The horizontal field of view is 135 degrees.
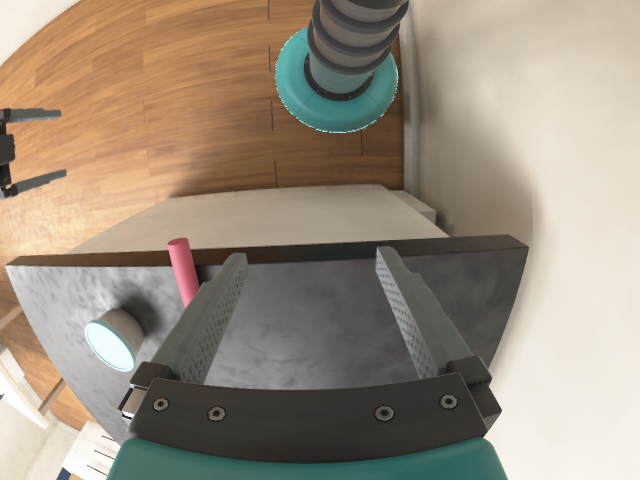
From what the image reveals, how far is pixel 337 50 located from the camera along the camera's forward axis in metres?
0.34

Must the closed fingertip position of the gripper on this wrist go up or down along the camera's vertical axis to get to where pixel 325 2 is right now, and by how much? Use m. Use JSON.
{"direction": "up", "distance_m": 0.313}

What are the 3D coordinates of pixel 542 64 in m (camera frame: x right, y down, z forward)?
(0.409, -0.322, 0.303)

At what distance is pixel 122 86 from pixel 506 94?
1537 millimetres

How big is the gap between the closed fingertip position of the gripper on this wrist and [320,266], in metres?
0.17

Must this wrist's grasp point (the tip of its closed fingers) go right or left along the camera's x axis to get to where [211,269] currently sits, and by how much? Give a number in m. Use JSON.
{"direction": "left", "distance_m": 0.137}

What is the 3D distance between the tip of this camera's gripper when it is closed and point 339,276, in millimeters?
178

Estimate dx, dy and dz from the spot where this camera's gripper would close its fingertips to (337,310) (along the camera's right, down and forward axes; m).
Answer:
(0.029, 0.082, 0.192)

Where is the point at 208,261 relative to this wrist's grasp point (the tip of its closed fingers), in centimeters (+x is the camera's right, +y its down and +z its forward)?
(-14.4, 1.5, 17.4)

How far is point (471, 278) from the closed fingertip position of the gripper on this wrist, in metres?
0.29

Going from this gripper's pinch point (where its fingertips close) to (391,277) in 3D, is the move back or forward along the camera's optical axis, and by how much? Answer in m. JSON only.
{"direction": "back", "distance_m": 0.037}

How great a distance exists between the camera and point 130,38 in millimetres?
848

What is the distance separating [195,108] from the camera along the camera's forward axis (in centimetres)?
101.4

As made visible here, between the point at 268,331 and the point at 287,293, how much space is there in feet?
0.24

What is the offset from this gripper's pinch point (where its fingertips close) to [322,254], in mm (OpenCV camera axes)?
(8, 5, 182)

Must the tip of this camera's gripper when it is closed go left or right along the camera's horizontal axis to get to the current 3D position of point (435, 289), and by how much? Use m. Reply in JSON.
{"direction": "right", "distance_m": 0.166}

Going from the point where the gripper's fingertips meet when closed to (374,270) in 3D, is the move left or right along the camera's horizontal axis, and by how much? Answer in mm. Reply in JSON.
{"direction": "right", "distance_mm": 74}

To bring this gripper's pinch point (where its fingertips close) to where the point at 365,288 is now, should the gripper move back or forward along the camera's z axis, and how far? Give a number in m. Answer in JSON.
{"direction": "forward", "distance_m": 0.180}

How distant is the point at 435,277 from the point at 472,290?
0.242 feet

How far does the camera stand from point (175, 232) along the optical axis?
0.64 m
